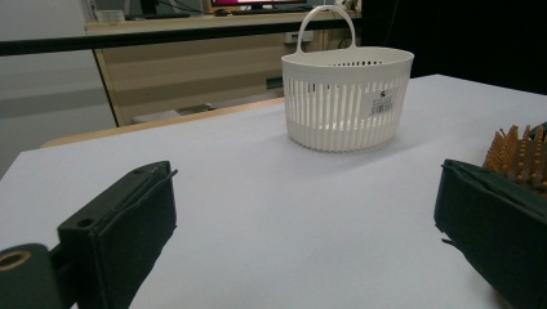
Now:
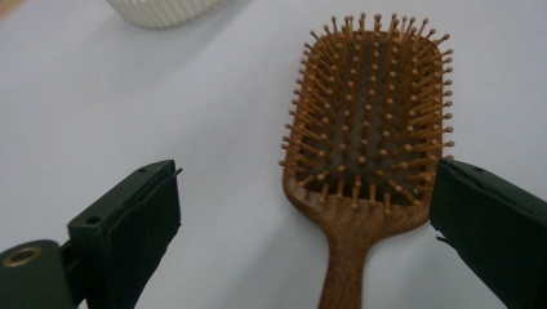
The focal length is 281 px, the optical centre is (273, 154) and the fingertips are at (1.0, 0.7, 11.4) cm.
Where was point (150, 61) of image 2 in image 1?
[304, 165]
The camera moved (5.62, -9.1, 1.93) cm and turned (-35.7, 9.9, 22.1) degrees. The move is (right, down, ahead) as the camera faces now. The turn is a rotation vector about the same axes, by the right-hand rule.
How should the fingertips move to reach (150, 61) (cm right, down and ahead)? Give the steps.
In image 1: (304, 165)
Lens distortion: small
With the camera's turn undone = (304, 165) rotated by (35.7, -9.9, -22.1) degrees = (219, -32)
Disparity in y = -32 − 61 = -93 px
Pixels from centre = -32 − 154 = -186 px
Depth = (focal length × move down − pixels from centre × move ahead) ÷ disparity = (281 × (-9.1) − (-186) × 1.93) ÷ (-93) = (-2557.1 − (-358.98)) ÷ (-93) = -2198.12 ÷ (-93) = 23.6 cm
Right of the camera ≈ -10.5 cm
Down from the camera ≈ -8.0 cm
Offset = (right, down, depth) − fingertips = (-10.5, -8.0, 23.6) − (1.0, 0.7, 11.4) = (-11.5, -8.7, 12.2) cm
Is that point where the fingertips would close? no
